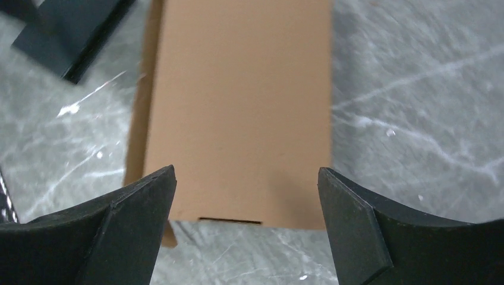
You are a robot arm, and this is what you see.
gripper has to go right for the cardboard seen at (232, 120)? True or false?
false
How much more forward travel do the fingers need to be level with the cardboard seen at (232, 120)?
9.8cm
